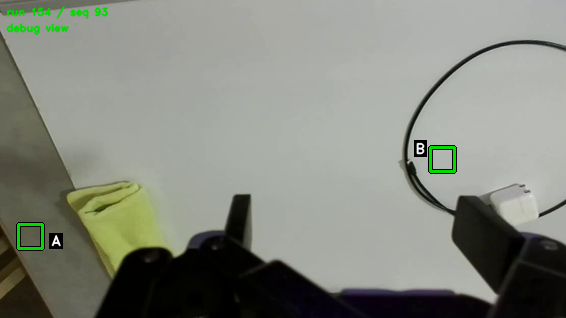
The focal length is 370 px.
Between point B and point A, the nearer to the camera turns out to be point B.
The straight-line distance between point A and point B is 67.3 centimeters.
